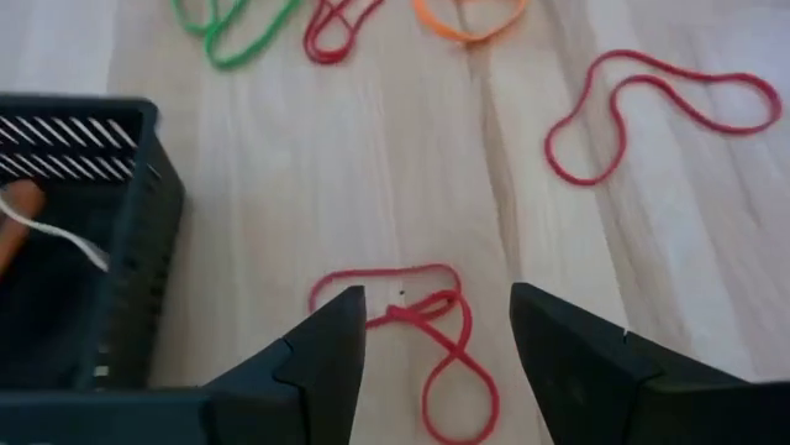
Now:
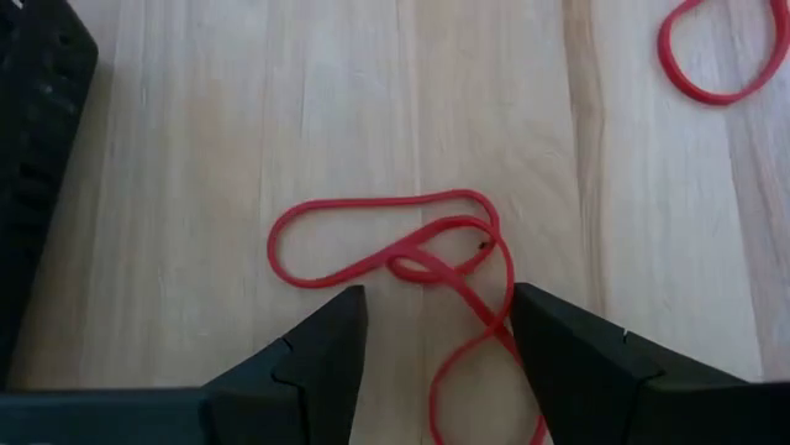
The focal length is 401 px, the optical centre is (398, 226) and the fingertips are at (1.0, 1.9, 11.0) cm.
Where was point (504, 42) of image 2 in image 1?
[446, 159]
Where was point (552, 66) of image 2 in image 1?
[478, 170]
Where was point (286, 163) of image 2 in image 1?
[311, 251]
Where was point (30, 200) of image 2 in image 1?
[151, 289]
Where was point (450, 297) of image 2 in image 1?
[428, 336]
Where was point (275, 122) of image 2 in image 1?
[301, 225]
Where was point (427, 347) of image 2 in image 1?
[413, 371]
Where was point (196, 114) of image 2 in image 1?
[250, 224]
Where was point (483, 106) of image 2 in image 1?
[436, 203]
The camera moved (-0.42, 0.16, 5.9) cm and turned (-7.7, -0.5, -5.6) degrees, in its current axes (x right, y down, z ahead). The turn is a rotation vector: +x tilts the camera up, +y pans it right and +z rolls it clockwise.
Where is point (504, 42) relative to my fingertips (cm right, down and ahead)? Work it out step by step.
Same point in image 1: (446, 159)
Lens distortion: small
Without the rotation = (446, 159) rotated by (7.7, 0.5, 5.6) degrees = (460, 107)
Shift in y = 107 − 42 = 65 px
Pixels from centre = 107 − 226 = -119 px
Depth = (focal length × move down − pixels from centre × move ahead) ÷ shift = (401 × 0.16 − (-119) × 5.9) ÷ 65 = (64.16 − (-702.1)) ÷ 65 = 766.26 ÷ 65 = 11.8 cm
Right of the camera = (x − centre x) × depth ÷ focal length = (504 − 398) × 11.8 ÷ 401 = 3.1 cm
Down from the camera = (y − centre y) × depth ÷ focal length = (42 − 226) × 11.8 ÷ 401 = -5.4 cm
From the fingertips = (right, down, depth) − fingertips = (3.1, -5.4, 11.8) − (1.0, 1.9, 11.0) = (2.1, -7.3, 0.8) cm
Is that point where the fingertips would close? no
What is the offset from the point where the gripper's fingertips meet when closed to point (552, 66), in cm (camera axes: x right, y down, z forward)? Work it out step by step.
Same point in image 1: (478, 170)
Lens distortion: small
Without the rotation = (478, 170) rotated by (7.7, 0.5, 5.6) degrees = (492, 122)
Shift in x = 492 − 552 = -60 px
Pixels from centre = 492 − 398 = 94 px
Depth = (focal length × move right − pixels from centre × move ahead) ÷ shift = (401 × (-0.42) − 94 × 5.9) ÷ (-60) = (-168.42 − 554.6) ÷ (-60) = -723.02 ÷ (-60) = 12.1 cm
Right of the camera = (x − centre x) × depth ÷ focal length = (552 − 398) × 12.1 ÷ 401 = 4.6 cm
Down from the camera = (y − centre y) × depth ÷ focal length = (66 − 226) × 12.1 ÷ 401 = -4.8 cm
From the fingertips = (right, down, depth) − fingertips = (4.6, -4.8, 12.1) − (1.0, 1.9, 11.0) = (3.6, -6.7, 1.1) cm
Is that point where the fingertips would close? no
